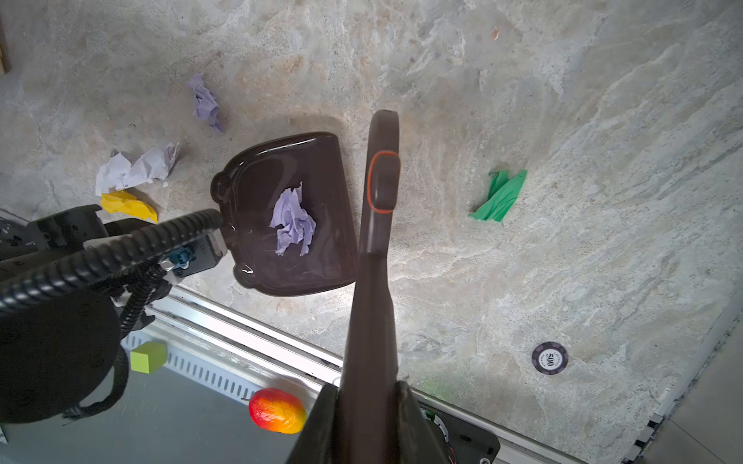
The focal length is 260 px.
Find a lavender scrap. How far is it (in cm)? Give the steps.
Location: (205, 102)
Opposite edges: (197, 73), (210, 126)
Size in the image = √((210 − 197)² + (126 − 73)²) = 55 px
Actual size ≈ 6.6 cm
Distance = focal length × actual size / size in the image = 260 × 6.6 / 55 = 31.2 cm
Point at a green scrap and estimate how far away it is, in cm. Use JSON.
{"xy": [500, 196], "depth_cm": 28.3}
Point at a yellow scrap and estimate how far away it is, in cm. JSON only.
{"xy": [125, 206], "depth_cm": 35.4}
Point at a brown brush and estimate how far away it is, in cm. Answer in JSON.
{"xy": [379, 193], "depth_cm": 13.0}
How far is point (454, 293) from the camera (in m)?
0.33
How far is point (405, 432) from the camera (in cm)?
7.1
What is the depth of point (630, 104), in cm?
27.0
